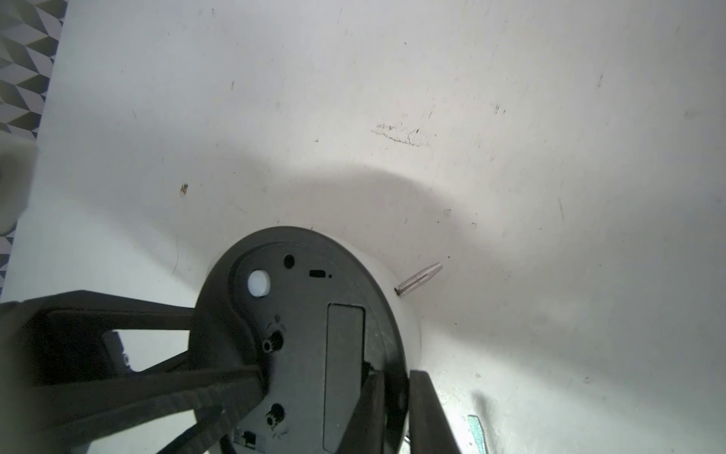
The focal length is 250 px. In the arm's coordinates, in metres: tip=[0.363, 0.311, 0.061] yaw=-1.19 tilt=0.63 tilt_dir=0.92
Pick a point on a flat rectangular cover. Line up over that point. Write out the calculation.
Flat rectangular cover: at (345, 373)
Going straight down, the gripper lands at: (405, 334)
Offset right in the picture: about -0.009 m
Offset up in the picture: about 0.001 m
Picture right, in the arm's axes = (cos(yaw), sin(yaw)) = (cos(-1.19), sin(-1.19)) = (0.372, -0.928)
Picture up, in the arm's axes = (-sin(yaw), cos(yaw)) = (0.928, 0.372)
Move = offset right * picture right + offset up * picture up = -0.009 * (0.372, -0.928) + 0.001 * (0.928, 0.372) = (-0.002, 0.009) m
Goal = tip + move = (0.363, 0.311) + (-0.002, 0.009) = (0.361, 0.320) m
Length of the move = sqrt((-0.002)^2 + 0.009^2) = 0.009 m
Lined up before moving (within 0.02 m)? 0.009 < 0.02, so yes
